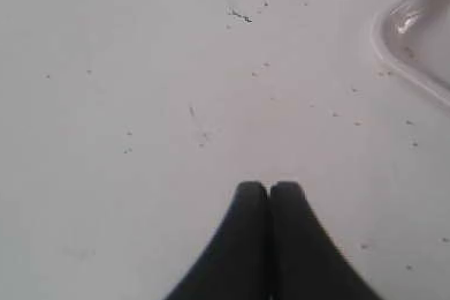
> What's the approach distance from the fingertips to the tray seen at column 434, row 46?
Close to 18.1 centimeters.
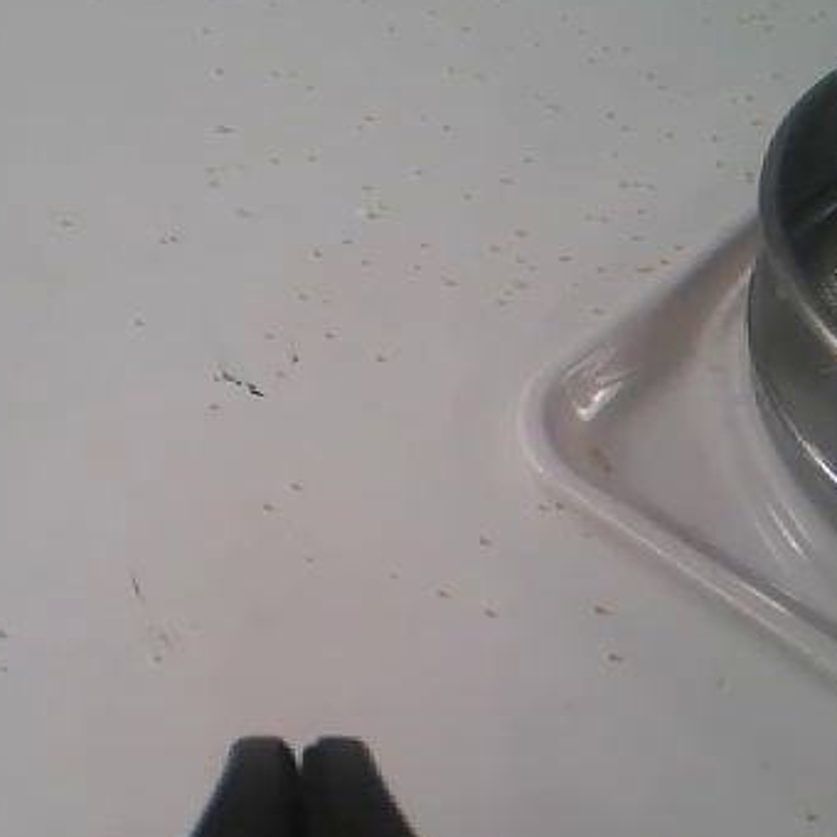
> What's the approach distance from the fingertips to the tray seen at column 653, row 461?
Close to 17.8 centimeters.
